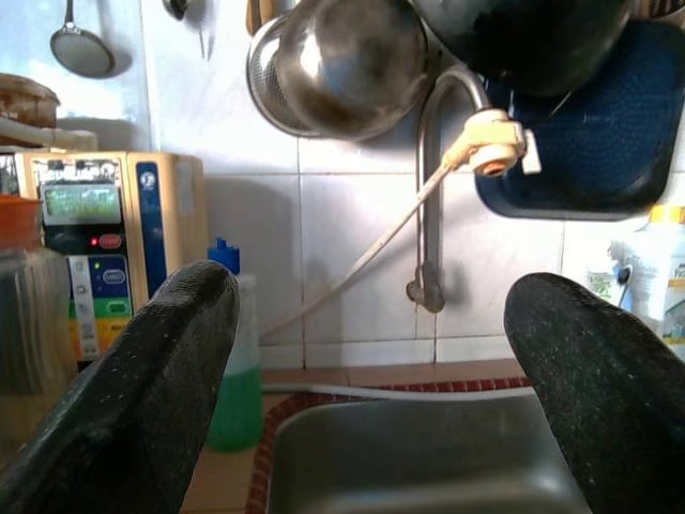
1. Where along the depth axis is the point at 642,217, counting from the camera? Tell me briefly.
Somewhere near 24.7 inches.
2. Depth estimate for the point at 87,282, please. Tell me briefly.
Roughly 15.4 inches from the viewpoint.
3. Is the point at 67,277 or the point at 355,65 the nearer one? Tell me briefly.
The point at 67,277, it seems.
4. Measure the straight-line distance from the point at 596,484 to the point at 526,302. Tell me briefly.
Best guess: 1.4 inches.
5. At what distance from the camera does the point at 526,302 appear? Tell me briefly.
Roughly 3.7 inches from the viewpoint.
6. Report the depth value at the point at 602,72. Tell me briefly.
Estimated at 21.4 inches.
